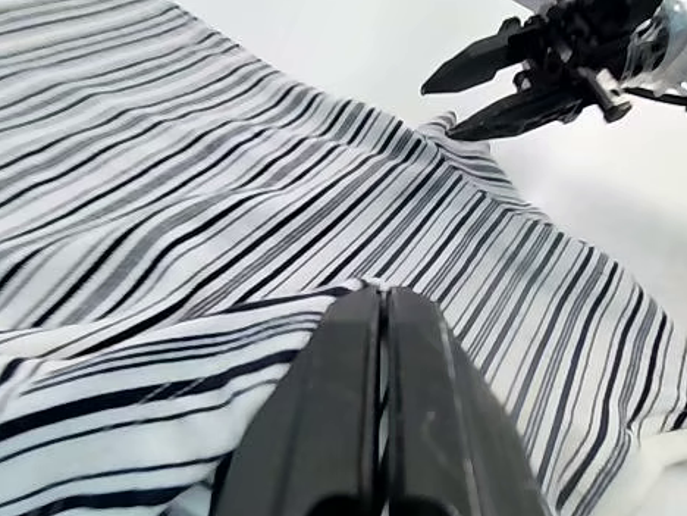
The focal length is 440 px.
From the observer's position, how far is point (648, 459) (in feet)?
0.665

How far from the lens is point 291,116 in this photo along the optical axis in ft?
0.983

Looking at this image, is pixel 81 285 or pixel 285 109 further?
pixel 285 109

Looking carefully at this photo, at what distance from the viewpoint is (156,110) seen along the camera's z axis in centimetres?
26.5

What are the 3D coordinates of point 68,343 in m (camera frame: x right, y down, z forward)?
(-0.094, 0.029, 0.158)

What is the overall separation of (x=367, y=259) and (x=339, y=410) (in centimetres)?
17.0

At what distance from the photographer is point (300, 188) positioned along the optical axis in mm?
253

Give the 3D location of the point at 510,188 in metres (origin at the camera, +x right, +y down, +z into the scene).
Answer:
(0.122, -0.050, 0.318)

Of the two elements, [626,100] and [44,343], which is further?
[626,100]

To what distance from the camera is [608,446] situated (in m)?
0.198

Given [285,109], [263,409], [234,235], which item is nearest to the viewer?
[263,409]

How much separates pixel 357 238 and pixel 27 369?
149mm

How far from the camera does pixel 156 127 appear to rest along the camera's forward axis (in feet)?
0.836

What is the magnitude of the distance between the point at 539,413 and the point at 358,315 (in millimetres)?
159

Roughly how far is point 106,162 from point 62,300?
0.085 meters

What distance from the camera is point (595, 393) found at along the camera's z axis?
21.7 cm

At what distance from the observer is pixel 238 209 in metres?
0.227

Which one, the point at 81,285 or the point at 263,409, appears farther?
the point at 81,285

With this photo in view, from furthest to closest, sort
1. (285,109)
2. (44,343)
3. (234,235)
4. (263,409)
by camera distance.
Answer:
1. (285,109)
2. (234,235)
3. (44,343)
4. (263,409)

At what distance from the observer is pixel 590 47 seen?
0.806 feet

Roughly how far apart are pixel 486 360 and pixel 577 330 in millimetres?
70

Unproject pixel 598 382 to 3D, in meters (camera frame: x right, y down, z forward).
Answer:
(0.130, 0.064, 0.221)

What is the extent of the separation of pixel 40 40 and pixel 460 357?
0.321 meters
